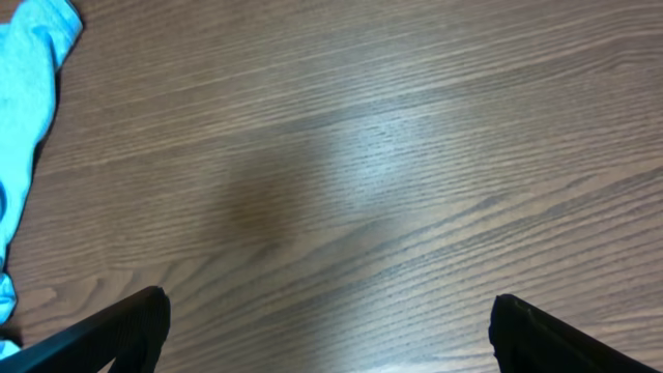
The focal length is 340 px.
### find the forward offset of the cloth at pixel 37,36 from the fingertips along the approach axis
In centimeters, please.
19.9 cm

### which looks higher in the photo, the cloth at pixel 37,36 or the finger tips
the cloth at pixel 37,36

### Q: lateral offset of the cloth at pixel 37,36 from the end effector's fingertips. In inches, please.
left 8.6 in

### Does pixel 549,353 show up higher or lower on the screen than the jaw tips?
lower

